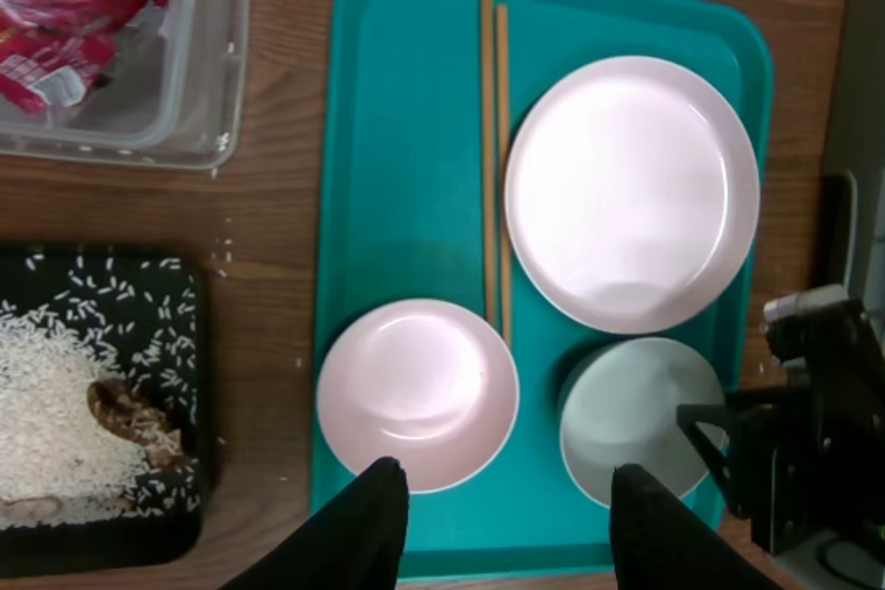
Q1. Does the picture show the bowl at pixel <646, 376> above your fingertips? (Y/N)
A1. Y.

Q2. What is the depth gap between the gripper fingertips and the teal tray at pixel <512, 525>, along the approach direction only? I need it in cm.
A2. ~20.5 centimetres.

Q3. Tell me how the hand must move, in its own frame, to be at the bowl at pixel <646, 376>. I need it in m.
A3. 0.096 metres to the right / 0.145 metres down / 0.245 metres forward.

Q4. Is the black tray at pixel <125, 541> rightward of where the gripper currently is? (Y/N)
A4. N.

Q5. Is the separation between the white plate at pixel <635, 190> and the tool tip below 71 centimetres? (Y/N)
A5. Y.

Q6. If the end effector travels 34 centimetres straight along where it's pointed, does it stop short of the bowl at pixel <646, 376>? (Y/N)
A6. N.

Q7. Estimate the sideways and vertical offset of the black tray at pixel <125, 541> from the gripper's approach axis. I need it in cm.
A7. 24.3 centimetres to the left / 21.3 centimetres down.

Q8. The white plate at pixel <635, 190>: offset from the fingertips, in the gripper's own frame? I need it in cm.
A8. 8.7 centimetres to the right / 2.7 centimetres down / 30.2 centimetres forward.

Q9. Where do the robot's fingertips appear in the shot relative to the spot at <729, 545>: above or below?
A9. Above.

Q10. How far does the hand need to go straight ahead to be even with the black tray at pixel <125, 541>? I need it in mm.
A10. ~159 millimetres.

